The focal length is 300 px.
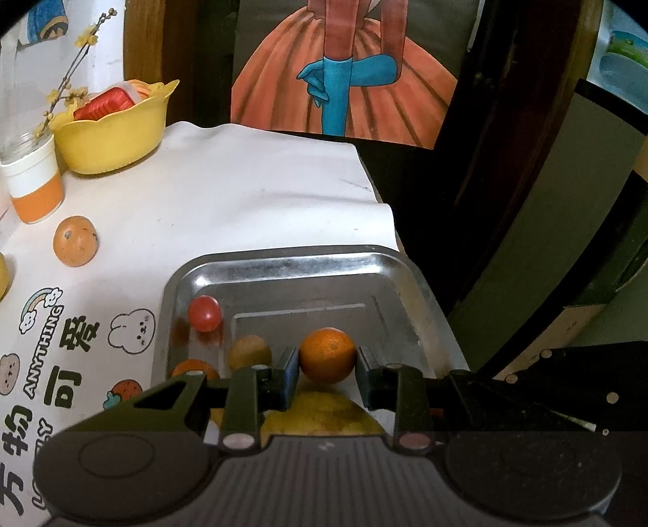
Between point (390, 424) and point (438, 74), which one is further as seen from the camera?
point (438, 74)

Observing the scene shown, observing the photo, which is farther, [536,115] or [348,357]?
[536,115]

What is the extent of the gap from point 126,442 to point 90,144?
1.262 feet

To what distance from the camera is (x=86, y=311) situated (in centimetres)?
18.5

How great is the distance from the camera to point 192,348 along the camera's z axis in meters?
0.187

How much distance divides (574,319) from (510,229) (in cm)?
30.0

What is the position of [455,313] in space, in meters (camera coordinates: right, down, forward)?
(0.431, 0.110, 0.936)

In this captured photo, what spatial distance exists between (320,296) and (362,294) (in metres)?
0.035

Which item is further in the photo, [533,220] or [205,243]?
[533,220]

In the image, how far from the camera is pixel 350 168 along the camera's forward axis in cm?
41.7

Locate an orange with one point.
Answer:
[327, 355]

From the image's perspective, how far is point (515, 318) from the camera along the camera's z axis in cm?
66.6

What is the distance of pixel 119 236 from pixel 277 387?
0.832 feet

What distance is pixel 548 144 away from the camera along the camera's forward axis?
509 millimetres

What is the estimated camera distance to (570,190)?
0.476 meters

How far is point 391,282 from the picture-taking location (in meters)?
0.252

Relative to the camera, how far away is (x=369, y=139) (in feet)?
2.518

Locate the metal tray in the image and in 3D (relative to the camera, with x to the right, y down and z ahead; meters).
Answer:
[417,292], at (0.074, 0.010, 0.236)

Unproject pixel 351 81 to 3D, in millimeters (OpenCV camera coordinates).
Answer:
(64, -500, 633)
